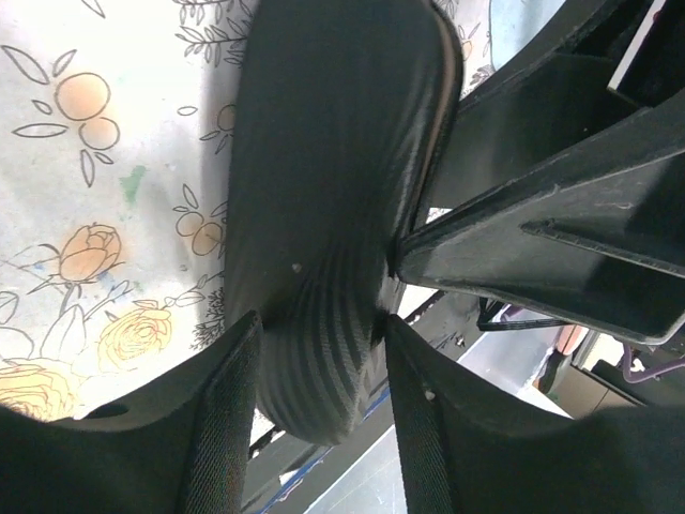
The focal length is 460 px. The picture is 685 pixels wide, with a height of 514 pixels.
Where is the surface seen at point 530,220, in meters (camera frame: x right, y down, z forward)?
(0.048, -0.009, 0.119)

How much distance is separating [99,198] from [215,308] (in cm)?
6.6

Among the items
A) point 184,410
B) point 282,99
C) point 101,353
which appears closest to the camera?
point 184,410

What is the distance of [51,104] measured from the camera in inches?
4.17

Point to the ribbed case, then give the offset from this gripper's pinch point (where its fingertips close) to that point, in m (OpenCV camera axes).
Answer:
[335,192], offset (0.004, -0.038, -0.022)

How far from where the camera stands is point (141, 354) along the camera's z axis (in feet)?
0.528

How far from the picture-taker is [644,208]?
0.120 meters

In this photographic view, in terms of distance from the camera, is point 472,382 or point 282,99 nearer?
point 472,382

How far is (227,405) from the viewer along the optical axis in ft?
0.297

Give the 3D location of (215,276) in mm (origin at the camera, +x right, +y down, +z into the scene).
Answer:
(-47, 7, 170)

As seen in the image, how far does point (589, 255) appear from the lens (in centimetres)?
13.0

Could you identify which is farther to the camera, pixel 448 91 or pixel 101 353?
pixel 101 353

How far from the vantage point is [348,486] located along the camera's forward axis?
0.383 metres

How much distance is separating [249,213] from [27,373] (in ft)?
0.266

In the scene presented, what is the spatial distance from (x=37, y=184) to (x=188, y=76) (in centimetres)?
4.9

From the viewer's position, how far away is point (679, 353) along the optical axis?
355 millimetres

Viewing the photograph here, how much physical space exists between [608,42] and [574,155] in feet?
0.189

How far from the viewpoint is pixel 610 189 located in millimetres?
115
